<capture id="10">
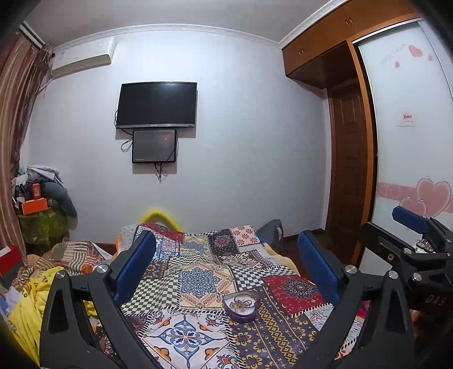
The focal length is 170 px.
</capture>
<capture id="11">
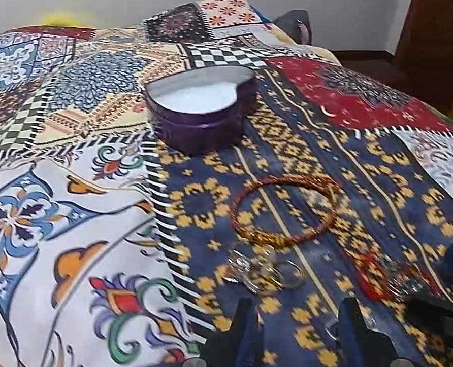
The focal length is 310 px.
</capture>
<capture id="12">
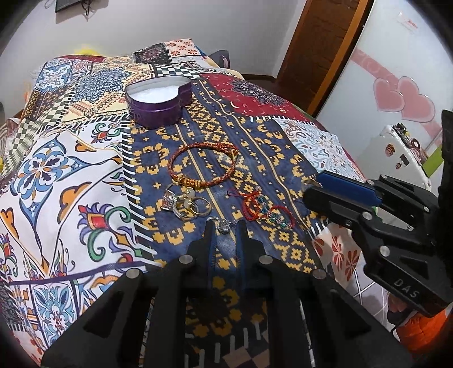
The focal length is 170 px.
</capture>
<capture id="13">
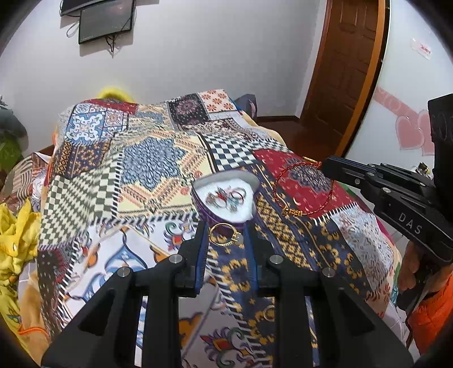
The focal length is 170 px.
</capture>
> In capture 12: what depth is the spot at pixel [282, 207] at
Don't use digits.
fifteen centimetres
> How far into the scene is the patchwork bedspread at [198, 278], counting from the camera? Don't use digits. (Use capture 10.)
forty-nine centimetres
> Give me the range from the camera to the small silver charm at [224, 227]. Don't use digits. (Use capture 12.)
thirteen centimetres
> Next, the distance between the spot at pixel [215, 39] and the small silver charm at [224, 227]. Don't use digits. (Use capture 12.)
one hundred seventy centimetres
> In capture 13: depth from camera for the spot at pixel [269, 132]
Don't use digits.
fifty-eight centimetres
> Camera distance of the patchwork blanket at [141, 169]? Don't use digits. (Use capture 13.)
twenty-eight centimetres
